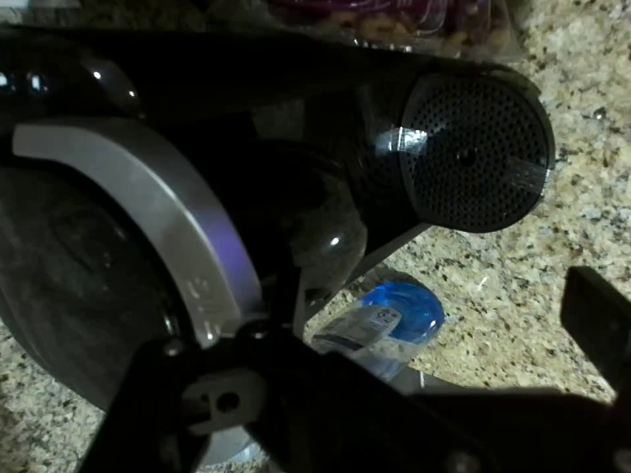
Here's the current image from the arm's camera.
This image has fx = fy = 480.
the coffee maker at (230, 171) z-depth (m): 0.201
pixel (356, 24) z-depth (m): 0.314
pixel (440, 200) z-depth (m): 0.395
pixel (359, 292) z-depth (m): 0.542
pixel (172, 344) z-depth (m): 0.108
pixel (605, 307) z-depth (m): 0.131
